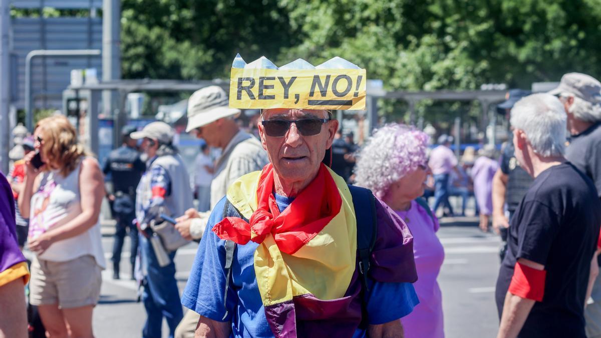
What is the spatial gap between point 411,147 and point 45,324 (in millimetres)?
2546

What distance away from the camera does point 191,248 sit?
12609 mm

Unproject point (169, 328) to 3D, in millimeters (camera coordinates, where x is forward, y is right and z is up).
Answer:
(5785, -980, -1196)

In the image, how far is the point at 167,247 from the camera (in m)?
5.61

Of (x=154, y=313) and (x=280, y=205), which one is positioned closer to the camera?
(x=280, y=205)

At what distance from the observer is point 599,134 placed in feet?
14.6

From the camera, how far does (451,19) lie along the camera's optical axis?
23.7 metres

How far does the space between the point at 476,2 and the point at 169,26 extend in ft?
65.2

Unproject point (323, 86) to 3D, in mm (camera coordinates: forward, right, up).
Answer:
(2445, 74, 261)

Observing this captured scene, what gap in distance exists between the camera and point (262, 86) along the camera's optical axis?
2479 mm

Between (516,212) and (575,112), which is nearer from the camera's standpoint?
(516,212)

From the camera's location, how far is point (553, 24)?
22.1m

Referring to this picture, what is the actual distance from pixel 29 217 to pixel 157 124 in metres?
1.44

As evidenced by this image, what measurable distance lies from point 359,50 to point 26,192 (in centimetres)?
2078

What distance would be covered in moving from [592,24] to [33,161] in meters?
21.0

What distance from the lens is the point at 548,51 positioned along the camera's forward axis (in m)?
22.3

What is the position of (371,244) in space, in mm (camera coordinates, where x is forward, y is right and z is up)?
(2467, 226, -240)

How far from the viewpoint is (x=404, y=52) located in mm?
25422

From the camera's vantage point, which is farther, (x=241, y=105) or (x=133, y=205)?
(x=133, y=205)

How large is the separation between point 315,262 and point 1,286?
1.03m

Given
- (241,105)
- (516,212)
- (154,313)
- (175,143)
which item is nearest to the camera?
(241,105)

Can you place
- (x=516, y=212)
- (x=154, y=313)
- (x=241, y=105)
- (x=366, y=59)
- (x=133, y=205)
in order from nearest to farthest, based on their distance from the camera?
(x=241, y=105) → (x=516, y=212) → (x=154, y=313) → (x=133, y=205) → (x=366, y=59)

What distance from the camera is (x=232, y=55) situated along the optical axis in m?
38.0
